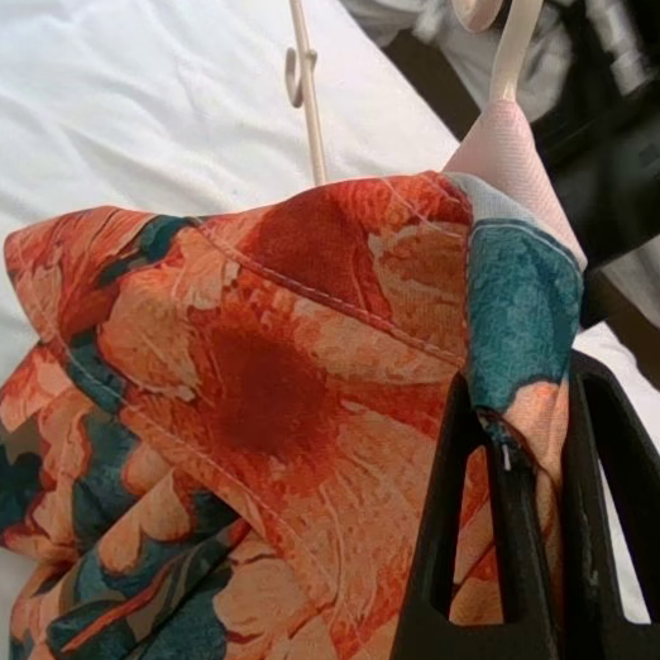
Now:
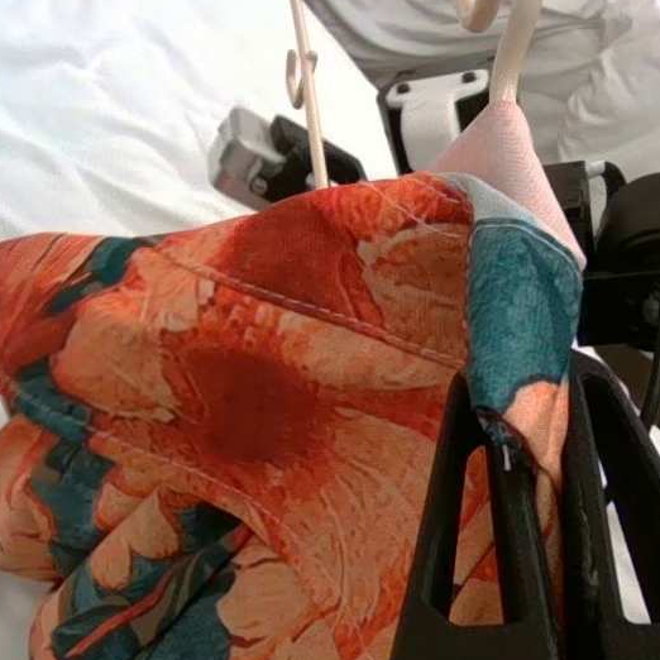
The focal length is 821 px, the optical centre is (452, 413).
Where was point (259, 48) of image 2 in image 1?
[251, 6]
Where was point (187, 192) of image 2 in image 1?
[178, 152]
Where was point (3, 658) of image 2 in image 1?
out of view
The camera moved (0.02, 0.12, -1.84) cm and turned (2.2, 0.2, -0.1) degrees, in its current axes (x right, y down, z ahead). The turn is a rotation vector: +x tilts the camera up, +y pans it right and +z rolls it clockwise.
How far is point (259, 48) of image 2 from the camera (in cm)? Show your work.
Match in image 1: (251, 6)
Lens distortion: small
Corrected for the turn = (251, 6) rotated by (-2.2, -0.2, 0.1) degrees = (252, 44)
Shift in x = 252 - 259 = -7 px, too small to triangulate
Estimated depth: about 70.9 cm
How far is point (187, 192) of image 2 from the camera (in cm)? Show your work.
Match in image 1: (178, 152)
Lens distortion: small
Corrected for the turn = (178, 152) rotated by (-2.2, -0.2, 0.1) degrees = (178, 186)
Shift in x = 178 - 187 = -9 px, too small to triangulate
Estimated depth: about 59.4 cm
